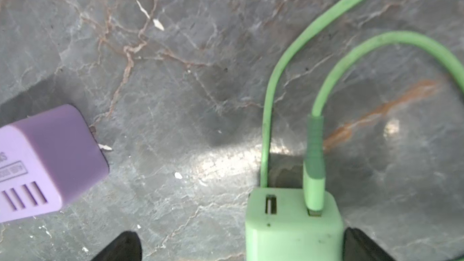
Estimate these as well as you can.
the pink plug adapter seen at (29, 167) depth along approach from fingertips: 3 cm.
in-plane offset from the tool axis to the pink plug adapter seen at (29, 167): 11 cm left / 1 cm up.
